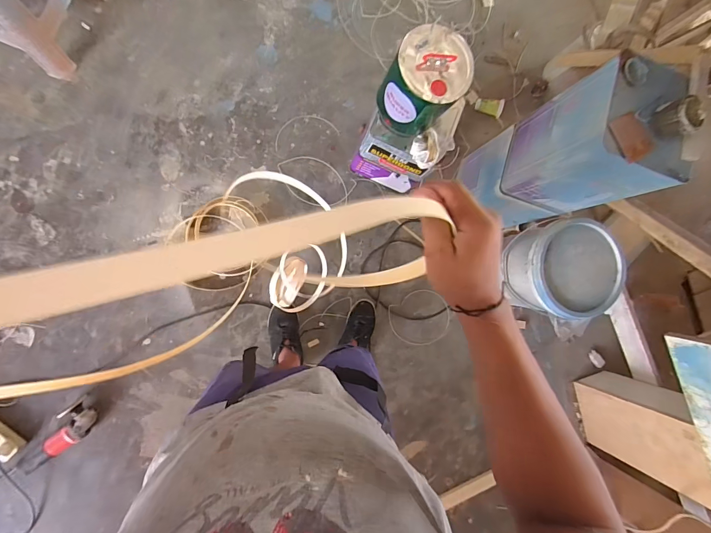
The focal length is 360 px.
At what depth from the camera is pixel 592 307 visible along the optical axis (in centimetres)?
115.0

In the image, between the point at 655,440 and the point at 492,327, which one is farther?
the point at 655,440

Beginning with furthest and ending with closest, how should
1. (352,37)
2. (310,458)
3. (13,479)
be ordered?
1. (352,37)
2. (13,479)
3. (310,458)

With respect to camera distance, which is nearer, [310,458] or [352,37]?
[310,458]

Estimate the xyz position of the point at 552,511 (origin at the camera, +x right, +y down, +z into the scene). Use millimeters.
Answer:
(172, 214, 319)

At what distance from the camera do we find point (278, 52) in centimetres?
133.0

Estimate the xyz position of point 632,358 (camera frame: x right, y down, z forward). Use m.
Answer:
(1.052, 0.348, 1.383)

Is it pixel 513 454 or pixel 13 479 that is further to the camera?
pixel 13 479

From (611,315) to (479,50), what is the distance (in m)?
1.178

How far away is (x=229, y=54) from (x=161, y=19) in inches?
9.94

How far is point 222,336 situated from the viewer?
1.231 metres

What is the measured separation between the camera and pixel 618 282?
1.129 meters

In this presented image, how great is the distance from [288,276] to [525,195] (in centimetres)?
72.4

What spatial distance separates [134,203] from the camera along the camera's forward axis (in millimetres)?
1239

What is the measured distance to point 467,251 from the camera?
0.974ft

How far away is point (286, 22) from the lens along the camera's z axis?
135.5 cm

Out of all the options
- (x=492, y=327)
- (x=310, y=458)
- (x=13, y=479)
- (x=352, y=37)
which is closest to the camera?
(x=310, y=458)

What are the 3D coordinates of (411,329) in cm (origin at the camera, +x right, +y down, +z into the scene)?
(21.8, 24.3, 140.8)

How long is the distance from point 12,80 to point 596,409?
2327 millimetres

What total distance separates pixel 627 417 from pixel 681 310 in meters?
0.644

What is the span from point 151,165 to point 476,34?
4.468ft

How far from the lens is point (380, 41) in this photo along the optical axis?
55.18 inches

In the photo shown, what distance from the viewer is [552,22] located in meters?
1.587
